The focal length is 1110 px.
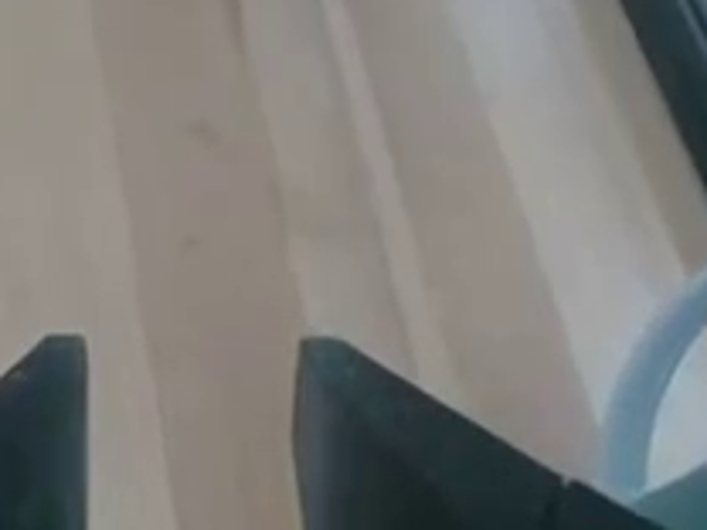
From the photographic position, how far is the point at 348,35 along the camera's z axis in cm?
36.1

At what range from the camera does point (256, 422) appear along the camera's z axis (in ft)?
0.88

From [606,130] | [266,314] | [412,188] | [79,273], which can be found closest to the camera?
[79,273]

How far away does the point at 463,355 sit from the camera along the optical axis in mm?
322

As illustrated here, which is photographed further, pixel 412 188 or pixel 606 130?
pixel 606 130

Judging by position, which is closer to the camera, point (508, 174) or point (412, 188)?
point (412, 188)

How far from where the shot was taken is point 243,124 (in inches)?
12.33

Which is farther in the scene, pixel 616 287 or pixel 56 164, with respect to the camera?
pixel 616 287

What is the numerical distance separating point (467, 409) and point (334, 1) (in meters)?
0.14

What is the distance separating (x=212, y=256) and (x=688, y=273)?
190 millimetres

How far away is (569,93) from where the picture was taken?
0.42 metres

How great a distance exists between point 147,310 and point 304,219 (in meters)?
0.06

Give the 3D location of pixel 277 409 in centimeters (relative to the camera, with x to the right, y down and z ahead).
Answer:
(-1.9, 3.5, 27.3)

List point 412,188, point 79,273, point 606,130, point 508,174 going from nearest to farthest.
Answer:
point 79,273 < point 412,188 < point 508,174 < point 606,130

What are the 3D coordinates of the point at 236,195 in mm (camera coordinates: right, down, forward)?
(-32, -19, 299)

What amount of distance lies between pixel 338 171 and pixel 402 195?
23 millimetres

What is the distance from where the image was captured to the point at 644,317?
1.244 feet

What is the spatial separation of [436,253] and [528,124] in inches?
3.23

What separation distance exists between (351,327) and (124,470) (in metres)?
0.08

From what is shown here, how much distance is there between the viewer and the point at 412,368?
30.8cm

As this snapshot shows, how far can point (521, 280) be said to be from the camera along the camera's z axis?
1.156 ft

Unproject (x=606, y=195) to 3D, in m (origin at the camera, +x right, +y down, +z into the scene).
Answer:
(0.082, -0.024, 0.401)

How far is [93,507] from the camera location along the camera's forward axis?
23.1cm
